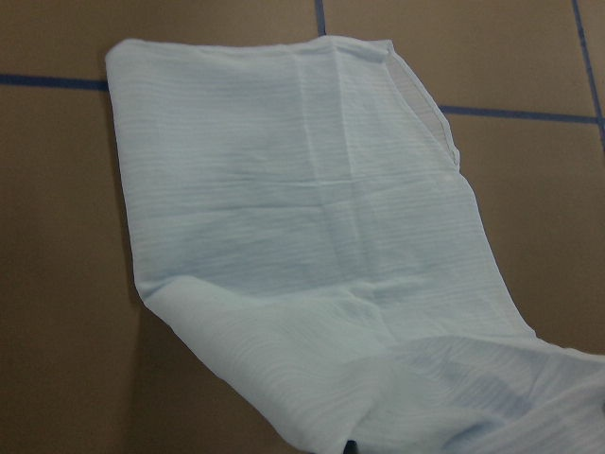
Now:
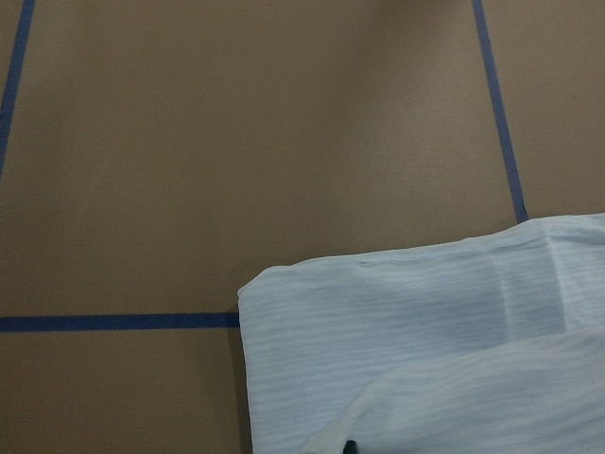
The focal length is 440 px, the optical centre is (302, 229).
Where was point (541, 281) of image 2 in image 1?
[328, 76]
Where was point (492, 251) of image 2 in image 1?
[296, 53]
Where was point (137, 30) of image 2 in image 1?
out of view
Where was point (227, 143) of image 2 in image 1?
out of view
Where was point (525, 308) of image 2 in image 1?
[315, 92]
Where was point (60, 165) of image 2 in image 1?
out of view
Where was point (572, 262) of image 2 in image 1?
[350, 66]
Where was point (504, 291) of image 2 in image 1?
[302, 80]
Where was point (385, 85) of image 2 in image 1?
out of view
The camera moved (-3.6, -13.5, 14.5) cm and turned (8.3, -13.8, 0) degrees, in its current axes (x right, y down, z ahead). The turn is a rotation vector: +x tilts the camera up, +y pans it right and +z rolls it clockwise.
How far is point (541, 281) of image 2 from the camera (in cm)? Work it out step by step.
In image 1: (328, 76)
Lens distortion: small
Corrected for the turn = (328, 76) rotated by (-8.3, 13.8, 0) degrees = (435, 140)
Shift in y = 140 − 281 = -141 px
Pixels from centre = 140 − 229 = -89 px
Depth = (focal length × move down − pixels from centre × move ahead) / shift = (440 × (-13.5) − (-89) × 14.5) / (-141) = (-5940 − (-1290.5)) / (-141) = -4649.5 / (-141) = 33.0 cm
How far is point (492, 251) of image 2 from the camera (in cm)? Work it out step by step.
In image 1: (296, 53)
Lens distortion: small
Corrected for the turn = (296, 53) rotated by (-8.3, 13.8, 0) degrees = (402, 120)
Shift in y = 120 − 251 = -131 px
Pixels from centre = 120 − 229 = -109 px
Depth = (focal length × move down − pixels from centre × move ahead) / shift = (440 × (-13.5) − (-109) × 14.5) / (-131) = (-5940 − (-1580.5)) / (-131) = -4359.5 / (-131) = 33.3 cm
